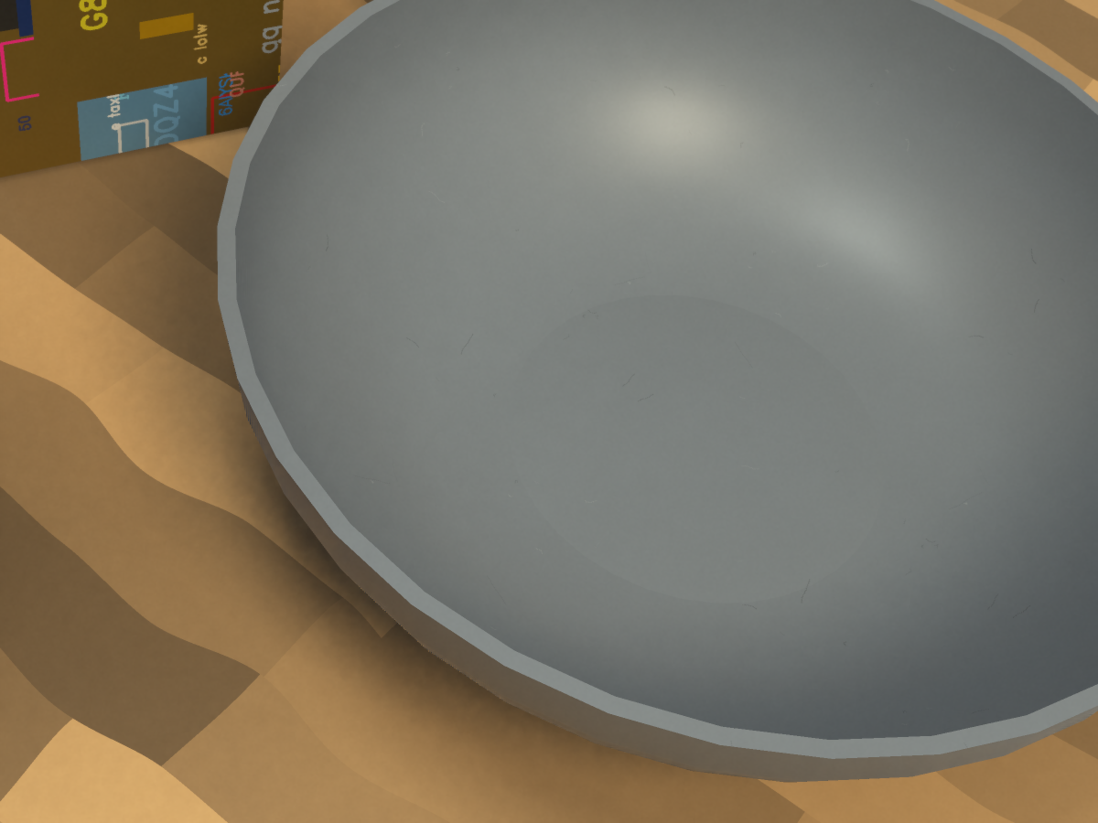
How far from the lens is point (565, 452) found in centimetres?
33.9

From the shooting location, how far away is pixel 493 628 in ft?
0.983

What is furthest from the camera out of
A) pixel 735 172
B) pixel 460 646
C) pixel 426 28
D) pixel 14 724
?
pixel 735 172

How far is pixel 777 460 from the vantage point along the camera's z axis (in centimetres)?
34.6

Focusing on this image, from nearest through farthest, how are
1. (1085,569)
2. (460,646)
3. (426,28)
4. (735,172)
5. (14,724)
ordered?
1. (460,646)
2. (14,724)
3. (1085,569)
4. (426,28)
5. (735,172)

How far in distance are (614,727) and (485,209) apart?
143mm

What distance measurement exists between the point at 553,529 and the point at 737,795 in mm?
60

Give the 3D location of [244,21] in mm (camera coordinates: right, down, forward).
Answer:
(-63, -80, 361)

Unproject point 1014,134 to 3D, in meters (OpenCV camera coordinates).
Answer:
(0.097, -0.058, 0.364)

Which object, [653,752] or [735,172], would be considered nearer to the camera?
[653,752]

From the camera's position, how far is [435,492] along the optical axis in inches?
12.76

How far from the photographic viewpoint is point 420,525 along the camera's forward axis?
31.4 centimetres

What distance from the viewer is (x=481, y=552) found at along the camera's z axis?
319 mm

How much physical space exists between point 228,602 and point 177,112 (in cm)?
11.7

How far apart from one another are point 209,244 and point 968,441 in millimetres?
160

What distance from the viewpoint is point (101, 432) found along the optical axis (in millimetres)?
329

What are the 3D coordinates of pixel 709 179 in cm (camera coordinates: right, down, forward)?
(3.5, -5.0, 38.0)

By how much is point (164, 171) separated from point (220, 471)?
0.262 feet

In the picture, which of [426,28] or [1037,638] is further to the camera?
[426,28]

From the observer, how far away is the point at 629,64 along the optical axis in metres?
0.375

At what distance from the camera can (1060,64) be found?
0.446 metres

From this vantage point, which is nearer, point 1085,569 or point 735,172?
point 1085,569

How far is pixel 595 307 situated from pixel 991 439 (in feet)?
0.277
